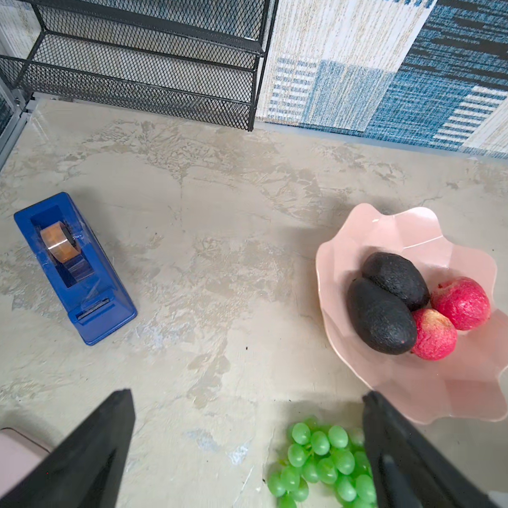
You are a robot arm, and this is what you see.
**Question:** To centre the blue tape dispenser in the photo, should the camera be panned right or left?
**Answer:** left

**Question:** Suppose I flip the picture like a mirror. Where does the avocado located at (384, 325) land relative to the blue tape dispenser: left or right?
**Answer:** left

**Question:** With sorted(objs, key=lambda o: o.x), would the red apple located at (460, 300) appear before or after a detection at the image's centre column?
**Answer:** after

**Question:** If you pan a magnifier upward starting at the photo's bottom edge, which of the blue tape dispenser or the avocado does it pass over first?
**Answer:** the avocado

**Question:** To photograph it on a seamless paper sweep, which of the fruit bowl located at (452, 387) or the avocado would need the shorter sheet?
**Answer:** the avocado

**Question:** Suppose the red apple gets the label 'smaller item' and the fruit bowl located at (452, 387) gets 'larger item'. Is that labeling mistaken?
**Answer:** no

